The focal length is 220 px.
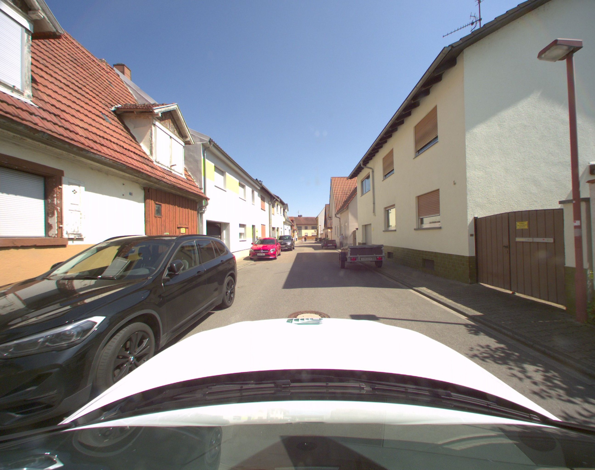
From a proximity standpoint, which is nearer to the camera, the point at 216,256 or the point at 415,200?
the point at 216,256

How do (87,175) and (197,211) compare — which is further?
(197,211)

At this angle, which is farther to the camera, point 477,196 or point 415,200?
point 415,200

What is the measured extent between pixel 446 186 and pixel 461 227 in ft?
4.63

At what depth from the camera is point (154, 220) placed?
23.5 ft

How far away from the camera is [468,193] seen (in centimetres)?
608

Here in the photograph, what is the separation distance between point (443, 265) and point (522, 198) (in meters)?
2.67

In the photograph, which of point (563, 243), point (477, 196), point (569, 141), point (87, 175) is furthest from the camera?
point (477, 196)

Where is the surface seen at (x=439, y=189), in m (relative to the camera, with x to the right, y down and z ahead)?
(4.49, -1.43, 7.27)

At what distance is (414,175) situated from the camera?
8.89 m

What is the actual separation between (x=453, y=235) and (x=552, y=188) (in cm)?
270

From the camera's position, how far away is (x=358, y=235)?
18.6 m

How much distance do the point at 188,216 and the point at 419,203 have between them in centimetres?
937

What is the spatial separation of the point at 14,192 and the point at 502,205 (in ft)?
35.3

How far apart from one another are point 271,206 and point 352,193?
9.52 meters

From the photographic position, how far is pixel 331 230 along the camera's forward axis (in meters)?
42.5

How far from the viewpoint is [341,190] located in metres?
29.8

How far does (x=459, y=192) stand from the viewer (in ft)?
20.8

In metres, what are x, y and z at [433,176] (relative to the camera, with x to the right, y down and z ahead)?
(4.49, -1.93, 7.57)

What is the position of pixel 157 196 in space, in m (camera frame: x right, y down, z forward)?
(-4.73, -1.22, 7.30)

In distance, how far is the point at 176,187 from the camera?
770 centimetres

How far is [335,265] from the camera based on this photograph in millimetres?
11011

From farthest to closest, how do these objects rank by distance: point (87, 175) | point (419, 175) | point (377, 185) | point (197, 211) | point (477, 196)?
point (377, 185), point (197, 211), point (419, 175), point (477, 196), point (87, 175)
